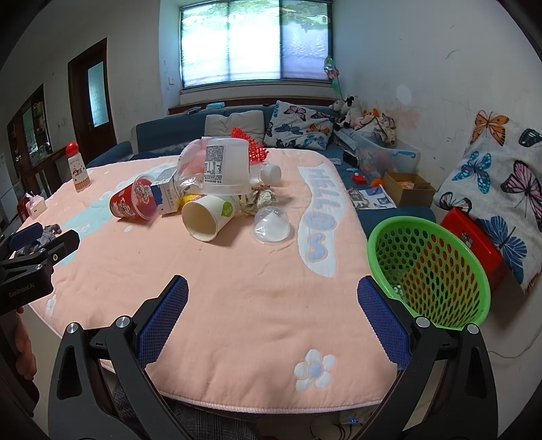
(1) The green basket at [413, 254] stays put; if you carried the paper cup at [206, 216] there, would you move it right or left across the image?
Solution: Right
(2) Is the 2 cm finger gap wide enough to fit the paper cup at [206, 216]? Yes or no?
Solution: No
